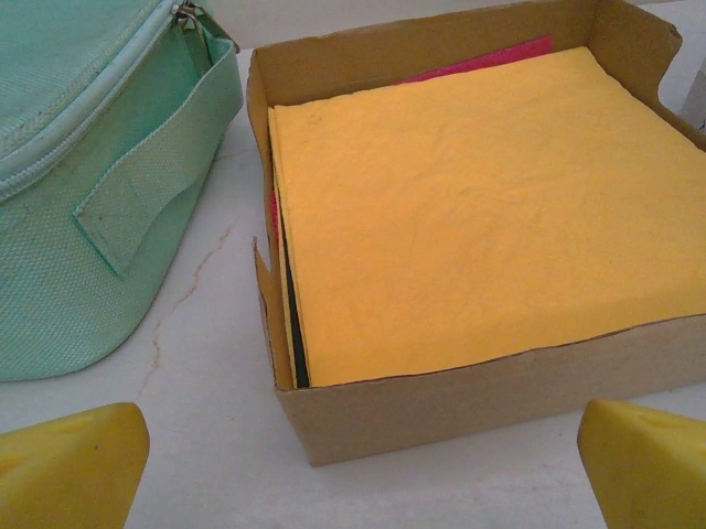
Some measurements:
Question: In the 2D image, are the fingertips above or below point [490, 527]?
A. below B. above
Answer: B

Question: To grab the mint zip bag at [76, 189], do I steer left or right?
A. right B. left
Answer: B

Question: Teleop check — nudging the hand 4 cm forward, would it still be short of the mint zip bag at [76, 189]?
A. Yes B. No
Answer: A

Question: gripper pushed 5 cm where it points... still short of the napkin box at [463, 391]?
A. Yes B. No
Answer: B

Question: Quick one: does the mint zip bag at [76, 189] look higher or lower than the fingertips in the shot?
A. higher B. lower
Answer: A

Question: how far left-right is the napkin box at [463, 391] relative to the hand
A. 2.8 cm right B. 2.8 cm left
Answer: A

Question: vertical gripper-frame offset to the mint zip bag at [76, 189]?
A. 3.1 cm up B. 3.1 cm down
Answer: A

